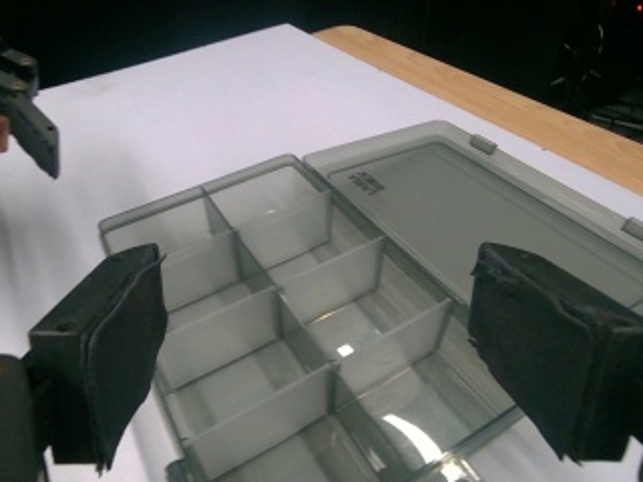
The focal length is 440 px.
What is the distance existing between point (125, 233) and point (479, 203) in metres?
0.23

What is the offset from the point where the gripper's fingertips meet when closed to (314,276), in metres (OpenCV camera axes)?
(-0.002, 0.011, 0.105)

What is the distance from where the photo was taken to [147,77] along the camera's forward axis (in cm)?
48.7

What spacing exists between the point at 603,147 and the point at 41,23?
69.1 cm

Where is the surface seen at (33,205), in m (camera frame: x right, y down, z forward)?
(-0.224, -0.027, 0.318)

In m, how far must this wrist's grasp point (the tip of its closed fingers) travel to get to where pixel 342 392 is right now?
0.09

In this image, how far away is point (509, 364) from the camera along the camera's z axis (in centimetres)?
8.9

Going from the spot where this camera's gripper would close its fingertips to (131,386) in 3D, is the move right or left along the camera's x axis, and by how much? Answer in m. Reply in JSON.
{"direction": "left", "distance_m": 0.031}

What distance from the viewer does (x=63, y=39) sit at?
598 mm

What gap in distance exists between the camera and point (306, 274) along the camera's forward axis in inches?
8.39

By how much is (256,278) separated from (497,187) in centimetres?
19.3

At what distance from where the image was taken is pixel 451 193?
320 millimetres

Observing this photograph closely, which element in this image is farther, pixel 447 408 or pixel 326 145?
pixel 326 145

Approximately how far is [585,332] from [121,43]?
746 mm

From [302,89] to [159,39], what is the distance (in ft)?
1.21

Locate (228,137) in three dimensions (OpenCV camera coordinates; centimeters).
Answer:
(-8.4, -9.3, 38.7)

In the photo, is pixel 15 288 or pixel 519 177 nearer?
pixel 15 288

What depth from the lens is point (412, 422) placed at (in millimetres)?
202

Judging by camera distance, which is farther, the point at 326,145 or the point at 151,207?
the point at 326,145

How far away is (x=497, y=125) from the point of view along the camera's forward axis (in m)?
0.39

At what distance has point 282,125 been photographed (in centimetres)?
40.0

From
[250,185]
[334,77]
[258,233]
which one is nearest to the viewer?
[258,233]

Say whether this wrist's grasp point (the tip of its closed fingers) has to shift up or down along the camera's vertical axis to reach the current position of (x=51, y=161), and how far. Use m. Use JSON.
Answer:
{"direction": "up", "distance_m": 0.045}

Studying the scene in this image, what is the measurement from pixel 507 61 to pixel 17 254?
5.144ft

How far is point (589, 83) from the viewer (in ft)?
5.38

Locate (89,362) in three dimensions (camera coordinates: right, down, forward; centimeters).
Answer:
(-3.3, 1.8, 6.0)

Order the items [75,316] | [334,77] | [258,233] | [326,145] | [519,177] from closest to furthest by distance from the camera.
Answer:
1. [75,316]
2. [258,233]
3. [519,177]
4. [326,145]
5. [334,77]
